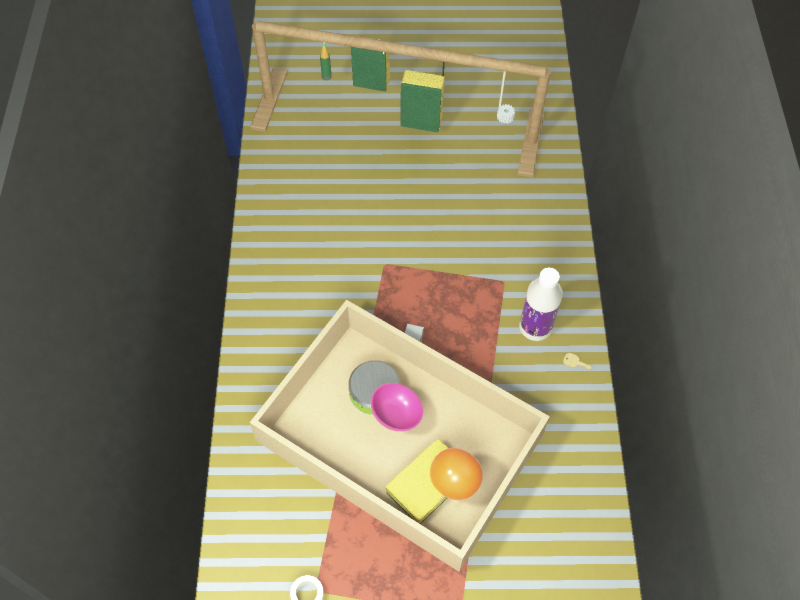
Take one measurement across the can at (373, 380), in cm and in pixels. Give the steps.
Real size ~ 8.7 cm
Edges: (353, 403), (388, 364)
Size in pixels = sqrt((388 - 353)**2 + (403 - 364)**2) = 52 px
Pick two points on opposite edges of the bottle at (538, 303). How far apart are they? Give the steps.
Real size ~ 5.4 cm
Edges: (525, 300), (558, 308)
Size in pixels = sqrt((558 - 525)**2 + (308 - 300)**2) = 34 px
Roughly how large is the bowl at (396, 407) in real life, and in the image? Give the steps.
Real size ~ 8.5 cm
Edges: (377, 388), (415, 426)
Size in pixels = sqrt((415 - 377)**2 + (426 - 388)**2) = 54 px
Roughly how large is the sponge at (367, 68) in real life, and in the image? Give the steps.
Real size ~ 6.9 cm
Edges: (352, 66), (389, 72)
Size in pixels = sqrt((389 - 352)**2 + (72 - 66)**2) = 37 px
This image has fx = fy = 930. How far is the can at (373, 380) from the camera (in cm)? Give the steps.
Distance from the camera = focal length * real size / size in pixels = 930 * 8.7 / 52 = 155.6 cm
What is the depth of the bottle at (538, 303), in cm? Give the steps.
Distance from the camera = focal length * real size / size in pixels = 930 * 5.4 / 34 = 147.7 cm
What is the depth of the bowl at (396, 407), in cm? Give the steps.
Distance from the camera = focal length * real size / size in pixels = 930 * 8.5 / 54 = 146.4 cm
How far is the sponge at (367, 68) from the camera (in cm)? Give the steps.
Distance from the camera = focal length * real size / size in pixels = 930 * 6.9 / 37 = 173.4 cm
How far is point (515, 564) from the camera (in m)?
1.393
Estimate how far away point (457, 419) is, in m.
1.506
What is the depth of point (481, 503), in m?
1.436
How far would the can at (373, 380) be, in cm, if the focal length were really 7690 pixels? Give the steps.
Distance from the camera = focal length * real size / size in pixels = 7690 * 8.7 / 52 = 1286.6 cm
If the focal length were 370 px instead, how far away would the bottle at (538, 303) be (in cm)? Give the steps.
Distance from the camera = focal length * real size / size in pixels = 370 * 5.4 / 34 = 58.8 cm
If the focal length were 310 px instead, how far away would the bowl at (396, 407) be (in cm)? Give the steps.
Distance from the camera = focal length * real size / size in pixels = 310 * 8.5 / 54 = 48.8 cm
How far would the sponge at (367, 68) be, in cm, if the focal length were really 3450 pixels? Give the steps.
Distance from the camera = focal length * real size / size in pixels = 3450 * 6.9 / 37 = 643.4 cm
